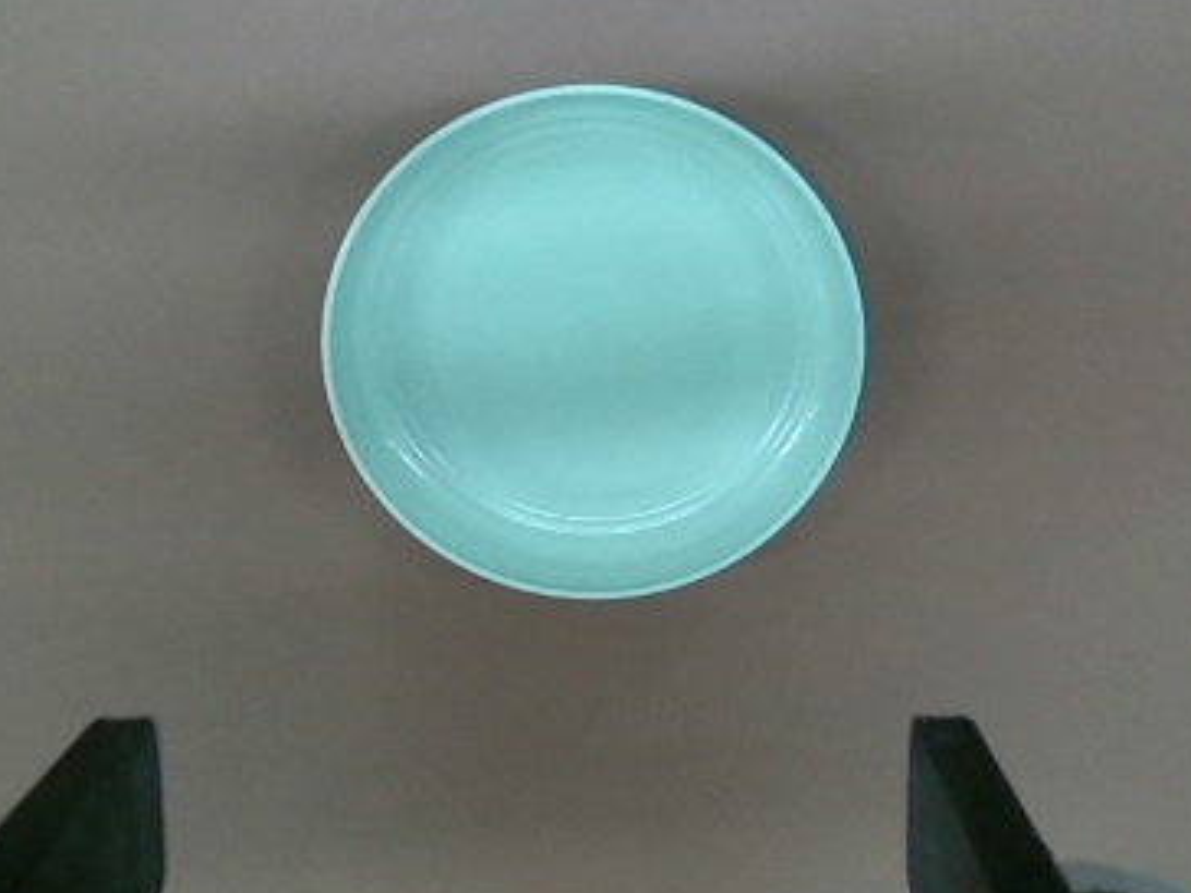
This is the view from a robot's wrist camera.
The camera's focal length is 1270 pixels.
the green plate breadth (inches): 8
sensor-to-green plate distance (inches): 19
